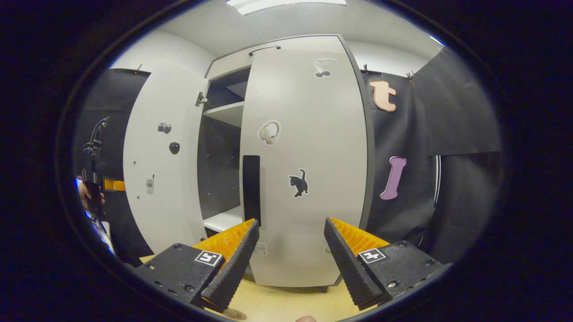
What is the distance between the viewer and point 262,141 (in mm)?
282

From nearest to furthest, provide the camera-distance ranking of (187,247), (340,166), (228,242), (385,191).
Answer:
1. (187,247)
2. (228,242)
3. (340,166)
4. (385,191)

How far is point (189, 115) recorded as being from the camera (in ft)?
1.130

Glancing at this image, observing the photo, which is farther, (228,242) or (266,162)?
(266,162)

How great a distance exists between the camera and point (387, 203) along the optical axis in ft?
2.330

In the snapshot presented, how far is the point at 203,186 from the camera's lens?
1.392ft

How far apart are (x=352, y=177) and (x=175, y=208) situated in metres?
0.466

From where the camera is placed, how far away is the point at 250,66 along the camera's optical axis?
33.8cm

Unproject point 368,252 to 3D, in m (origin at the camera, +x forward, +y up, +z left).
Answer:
(0.067, -0.068, -0.054)

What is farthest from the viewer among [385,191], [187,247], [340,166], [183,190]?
[385,191]

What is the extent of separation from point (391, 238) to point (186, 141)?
1.288 m

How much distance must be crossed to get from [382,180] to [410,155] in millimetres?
267

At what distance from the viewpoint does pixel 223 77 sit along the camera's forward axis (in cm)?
38.5

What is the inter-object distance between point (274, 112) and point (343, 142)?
0.154 m

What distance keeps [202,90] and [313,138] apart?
1.414 feet

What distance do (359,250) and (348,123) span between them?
24.1 centimetres

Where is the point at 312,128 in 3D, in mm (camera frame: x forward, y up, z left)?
(260, 77, -47)

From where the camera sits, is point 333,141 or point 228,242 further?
point 333,141

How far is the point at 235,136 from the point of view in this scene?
22.70 inches

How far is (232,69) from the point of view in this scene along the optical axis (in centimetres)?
35.2

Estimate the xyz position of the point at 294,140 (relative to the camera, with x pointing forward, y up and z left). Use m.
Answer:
(0.267, 0.050, -0.014)

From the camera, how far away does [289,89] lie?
0.897 feet

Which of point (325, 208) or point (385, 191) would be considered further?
point (385, 191)
